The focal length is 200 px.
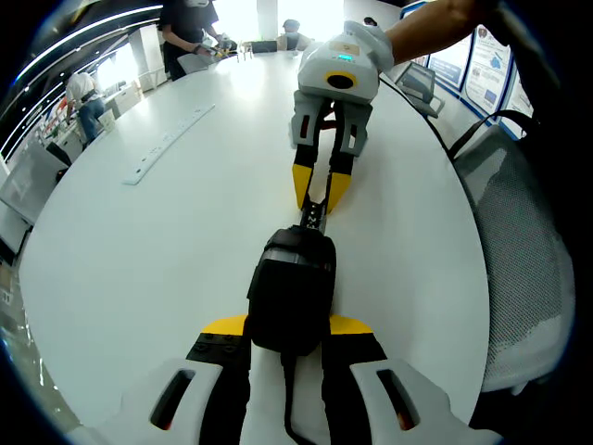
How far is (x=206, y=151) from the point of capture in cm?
29.1

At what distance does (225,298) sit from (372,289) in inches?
5.59

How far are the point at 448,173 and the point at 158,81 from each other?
535.8cm

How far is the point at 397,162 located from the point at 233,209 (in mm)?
269

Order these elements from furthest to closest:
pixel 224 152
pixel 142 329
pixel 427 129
pixel 427 129
pixel 224 152
pixel 142 329

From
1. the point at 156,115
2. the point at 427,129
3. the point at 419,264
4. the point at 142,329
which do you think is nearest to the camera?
the point at 142,329

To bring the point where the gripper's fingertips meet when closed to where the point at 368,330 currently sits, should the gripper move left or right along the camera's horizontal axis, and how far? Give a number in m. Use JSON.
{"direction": "right", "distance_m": 0.036}

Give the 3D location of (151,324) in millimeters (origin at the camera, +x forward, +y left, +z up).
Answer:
(141, 147, -106)

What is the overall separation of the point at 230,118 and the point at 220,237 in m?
0.292

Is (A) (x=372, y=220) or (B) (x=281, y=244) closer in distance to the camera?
(B) (x=281, y=244)

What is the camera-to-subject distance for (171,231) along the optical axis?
204 millimetres

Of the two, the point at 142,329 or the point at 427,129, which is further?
the point at 427,129

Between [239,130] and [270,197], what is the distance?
7.21 inches

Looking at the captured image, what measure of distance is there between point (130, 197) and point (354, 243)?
34.3 centimetres

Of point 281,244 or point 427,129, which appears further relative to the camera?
point 427,129

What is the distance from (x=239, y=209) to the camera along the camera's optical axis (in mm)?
224

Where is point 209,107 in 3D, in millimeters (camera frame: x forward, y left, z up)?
(408, 215, 297)

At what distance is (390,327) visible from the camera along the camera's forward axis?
148 mm

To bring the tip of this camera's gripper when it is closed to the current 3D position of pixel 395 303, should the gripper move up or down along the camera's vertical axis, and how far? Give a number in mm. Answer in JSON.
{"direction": "down", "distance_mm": 23}

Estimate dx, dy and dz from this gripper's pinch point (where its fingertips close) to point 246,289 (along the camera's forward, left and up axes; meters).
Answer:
(0.056, 0.047, -0.005)

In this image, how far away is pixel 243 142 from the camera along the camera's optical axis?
0.995ft

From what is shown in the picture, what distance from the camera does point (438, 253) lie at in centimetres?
19.1

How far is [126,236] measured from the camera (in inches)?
7.72

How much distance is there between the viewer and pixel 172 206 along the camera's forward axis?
0.226 meters

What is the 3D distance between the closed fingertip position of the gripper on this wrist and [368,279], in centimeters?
9.5

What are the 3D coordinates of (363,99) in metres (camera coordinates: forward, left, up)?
(0.151, -0.068, 0.117)

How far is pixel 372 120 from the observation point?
0.367 meters
